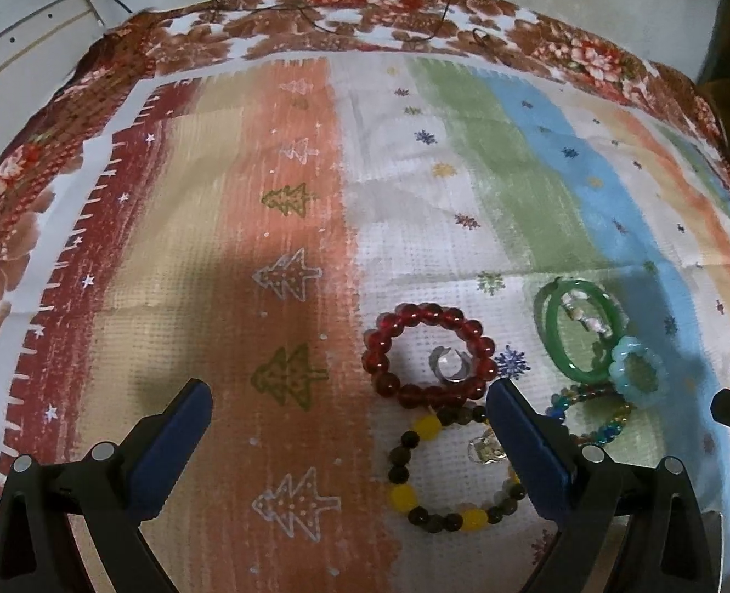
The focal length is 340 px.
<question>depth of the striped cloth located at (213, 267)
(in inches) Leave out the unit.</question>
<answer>8.3</answer>
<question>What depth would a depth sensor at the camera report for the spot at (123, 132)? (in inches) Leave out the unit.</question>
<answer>11.4</answer>
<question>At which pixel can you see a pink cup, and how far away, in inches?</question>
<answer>Can't see any pink cup</answer>
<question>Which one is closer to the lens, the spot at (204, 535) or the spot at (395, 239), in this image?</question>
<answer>spot at (204, 535)</answer>
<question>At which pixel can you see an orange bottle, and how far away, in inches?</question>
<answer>Can't see any orange bottle</answer>
